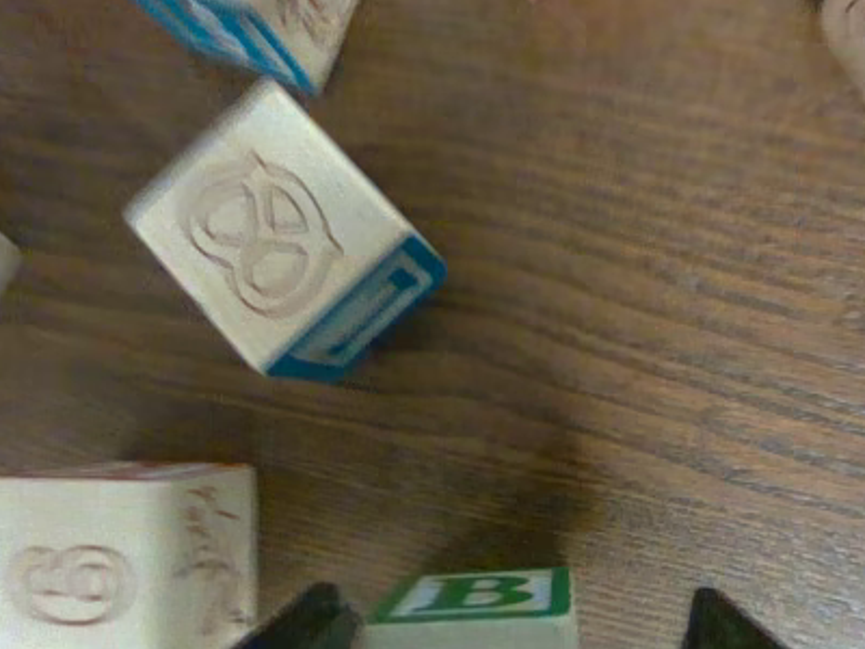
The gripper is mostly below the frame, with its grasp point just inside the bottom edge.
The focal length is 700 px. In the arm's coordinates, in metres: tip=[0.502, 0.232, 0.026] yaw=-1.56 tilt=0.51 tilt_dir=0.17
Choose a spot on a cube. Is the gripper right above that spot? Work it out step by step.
Cube: at (115, 544)
Going straight down, the gripper lands at: (509, 623)
Offset right in the image ≈ -0.057 m
Offset up in the image ≈ 0.009 m
Image right, in the arm's axes = (cos(yaw), sin(yaw)) = (cos(-1.56), sin(-1.56)) = (0.011, -1.000)
Image up, in the arm's axes = (-sin(yaw), cos(yaw)) = (1.000, 0.011)
Move = offset right × image right + offset up × image up = -0.057 × (0.011, -1.000) + 0.009 × (1.000, 0.011) = (0.008, 0.057) m
New position = tip + move = (0.502, 0.232) + (0.008, 0.057) = (0.510, 0.289) m
Distance to move = √(0.008² + 0.057²) = 0.058 m
Lined up (within 0.02 m)? 0.058 ≥ 0.02, so no
